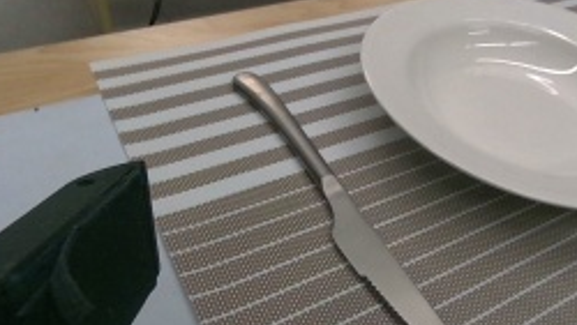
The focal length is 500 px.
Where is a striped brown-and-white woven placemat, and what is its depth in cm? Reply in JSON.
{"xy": [522, 268], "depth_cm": 24.6}
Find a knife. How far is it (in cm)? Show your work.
Position in the image: (361, 245)
Opposite edges: (340, 250), (370, 228)
Apparent span = √((370 - 340)² + (250 - 228)²) = 37 px
Real span ≈ 1.9 cm
Distance = focal length · real span / apparent span = 500 · 1.9 / 37 = 25.7 cm
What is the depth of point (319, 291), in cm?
22.4
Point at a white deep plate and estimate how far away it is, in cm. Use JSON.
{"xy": [529, 95], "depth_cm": 34.3}
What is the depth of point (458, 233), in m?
0.257
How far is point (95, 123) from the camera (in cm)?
28.6
